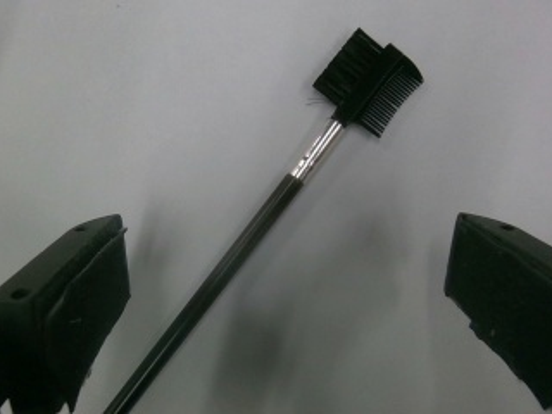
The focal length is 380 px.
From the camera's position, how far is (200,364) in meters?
0.109

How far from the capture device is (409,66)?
114 millimetres

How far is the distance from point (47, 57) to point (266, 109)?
6.9 centimetres

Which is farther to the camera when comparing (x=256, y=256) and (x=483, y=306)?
(x=256, y=256)

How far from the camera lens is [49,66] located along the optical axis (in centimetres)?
10.8

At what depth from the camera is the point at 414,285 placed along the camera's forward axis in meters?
0.115

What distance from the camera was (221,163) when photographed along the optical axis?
0.366 feet

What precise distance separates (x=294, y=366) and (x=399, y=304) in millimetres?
36

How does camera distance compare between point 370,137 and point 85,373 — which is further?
point 370,137

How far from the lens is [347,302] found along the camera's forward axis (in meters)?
0.113

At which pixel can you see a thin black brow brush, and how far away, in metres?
[263,214], 0.110 metres

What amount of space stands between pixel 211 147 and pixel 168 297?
46 millimetres

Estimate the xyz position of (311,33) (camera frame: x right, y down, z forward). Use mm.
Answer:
(11, -53, 115)

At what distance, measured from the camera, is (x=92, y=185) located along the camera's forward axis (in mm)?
108

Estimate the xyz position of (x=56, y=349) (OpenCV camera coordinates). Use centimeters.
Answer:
(-3.6, 2.4, 5.9)

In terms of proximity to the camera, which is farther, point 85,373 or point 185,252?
point 185,252

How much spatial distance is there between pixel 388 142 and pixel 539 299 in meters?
0.061

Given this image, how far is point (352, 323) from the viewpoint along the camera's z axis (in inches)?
4.44
